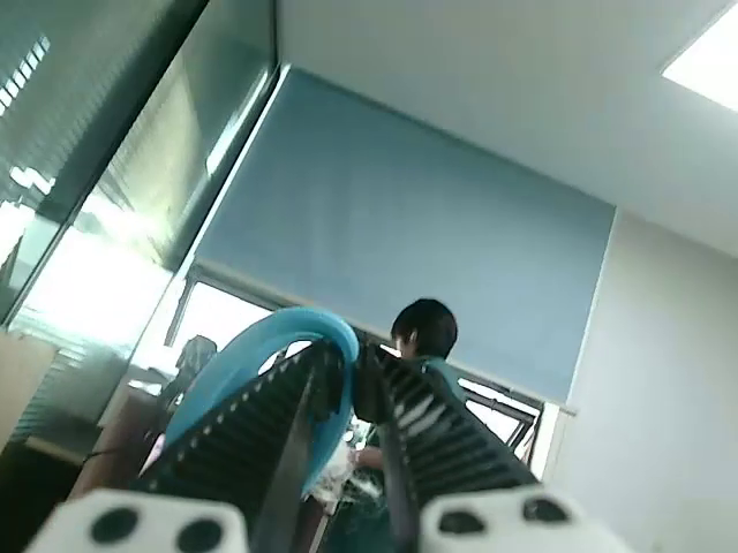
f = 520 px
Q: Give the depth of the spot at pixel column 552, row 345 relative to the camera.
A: roughly 2.3 m
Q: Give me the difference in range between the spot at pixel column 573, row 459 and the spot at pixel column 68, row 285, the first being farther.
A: roughly 0.9 m
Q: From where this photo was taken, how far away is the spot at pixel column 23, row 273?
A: roughly 1.2 m
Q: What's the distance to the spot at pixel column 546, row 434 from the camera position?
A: roughly 2.2 m
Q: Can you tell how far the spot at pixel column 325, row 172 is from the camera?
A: roughly 2.2 m
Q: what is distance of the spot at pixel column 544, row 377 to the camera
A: roughly 2.2 m
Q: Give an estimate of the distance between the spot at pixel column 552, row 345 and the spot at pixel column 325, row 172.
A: roughly 1.2 m
